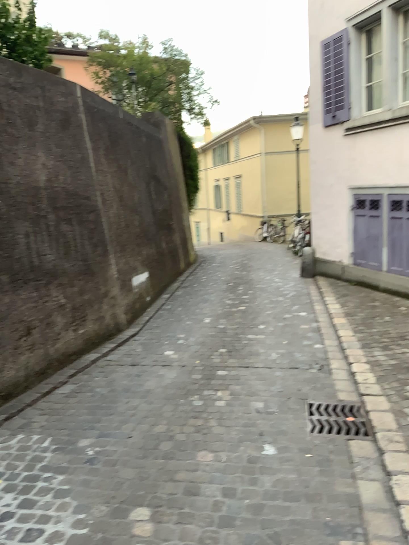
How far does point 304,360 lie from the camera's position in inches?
162

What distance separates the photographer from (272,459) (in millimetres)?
2562

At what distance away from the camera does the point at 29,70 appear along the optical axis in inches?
158

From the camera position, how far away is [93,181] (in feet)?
16.4

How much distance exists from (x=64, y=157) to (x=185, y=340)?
87.5 inches

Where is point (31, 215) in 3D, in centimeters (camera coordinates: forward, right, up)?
(393, -149, 48)

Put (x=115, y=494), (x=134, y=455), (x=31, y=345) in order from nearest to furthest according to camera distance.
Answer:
(x=115, y=494), (x=134, y=455), (x=31, y=345)

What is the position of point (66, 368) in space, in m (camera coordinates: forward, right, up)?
(4.09, -1.25, -0.87)

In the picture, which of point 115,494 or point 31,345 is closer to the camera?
point 115,494

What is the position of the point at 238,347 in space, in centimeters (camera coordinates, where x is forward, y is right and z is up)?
(455, 33, -76)

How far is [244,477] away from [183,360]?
6.26 ft

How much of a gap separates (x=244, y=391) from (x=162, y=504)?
4.63ft

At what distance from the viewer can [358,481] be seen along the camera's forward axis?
2350 mm

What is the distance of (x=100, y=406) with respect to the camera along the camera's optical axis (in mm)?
3342

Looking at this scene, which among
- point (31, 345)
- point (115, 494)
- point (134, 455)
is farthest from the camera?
point (31, 345)

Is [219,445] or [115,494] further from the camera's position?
[219,445]

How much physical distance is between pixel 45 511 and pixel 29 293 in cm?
199

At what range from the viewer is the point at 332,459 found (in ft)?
8.33

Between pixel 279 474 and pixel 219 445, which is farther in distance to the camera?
pixel 219 445

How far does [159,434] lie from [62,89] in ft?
11.2

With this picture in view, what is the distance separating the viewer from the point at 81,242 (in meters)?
4.65

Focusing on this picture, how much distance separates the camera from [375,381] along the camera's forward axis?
355 centimetres

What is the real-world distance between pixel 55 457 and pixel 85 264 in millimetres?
2359
